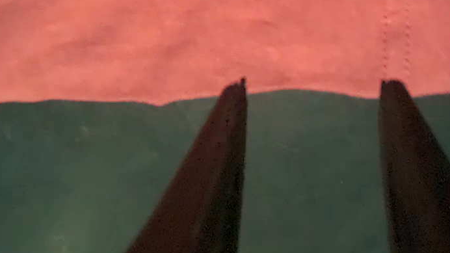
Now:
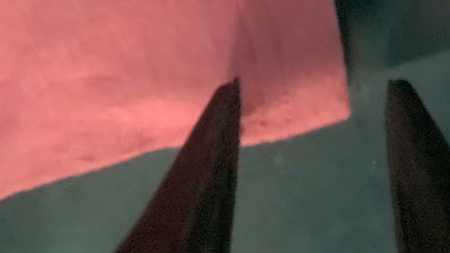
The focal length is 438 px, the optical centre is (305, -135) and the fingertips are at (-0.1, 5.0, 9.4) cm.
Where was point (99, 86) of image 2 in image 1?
[260, 28]
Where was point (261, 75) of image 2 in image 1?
[389, 43]
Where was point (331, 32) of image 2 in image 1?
out of view
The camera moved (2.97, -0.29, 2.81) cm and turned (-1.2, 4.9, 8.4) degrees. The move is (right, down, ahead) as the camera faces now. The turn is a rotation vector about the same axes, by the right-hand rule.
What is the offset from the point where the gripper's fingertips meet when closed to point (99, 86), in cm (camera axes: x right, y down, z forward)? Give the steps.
Same point in image 1: (260, 28)
Lens distortion: small
With the camera's turn undone = (260, 28) rotated by (1.2, -4.9, -8.4) degrees = (246, 27)
Shift in x = 246 - 99 = 147 px
Pixels from centre = 246 - 305 = -59 px
Depth = (focal length * move right - pixels from centre * move ahead) / shift = (438 * 2.97 - (-59) * 2.81) / 147 = (1300.86 - (-165.79)) / 147 = 1466.65 / 147 = 10.0 cm
Right of the camera ≈ -4.7 cm
Down from the camera ≈ 4.8 cm
From the fingertips = (right, down, depth) - fingertips = (-4.7, 4.8, 10.0) - (-0.1, 5.0, 9.4) = (-4.6, -0.2, 0.6) cm
Between the fingers? maybe
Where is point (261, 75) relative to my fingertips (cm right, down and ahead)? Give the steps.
Same point in image 1: (389, 43)
Lens distortion: small
With the camera's turn undone = (389, 43) rotated by (1.2, -4.9, -8.4) degrees = (374, 19)
Shift in x = 374 - 261 = 113 px
Pixels from centre = 374 - 305 = 69 px
Depth = (focal length * move right - pixels from centre * move ahead) / shift = (438 * 2.97 - 69 * 2.81) / 113 = (1300.86 - 193.89) / 113 = 1106.97 / 113 = 9.8 cm
Right of the camera ≈ -1.0 cm
Down from the camera ≈ 4.4 cm
From the fingertips = (right, down, depth) - fingertips = (-1.0, 4.4, 9.8) - (-0.1, 5.0, 9.4) = (-0.9, -0.6, 0.4) cm
Between the fingers? maybe
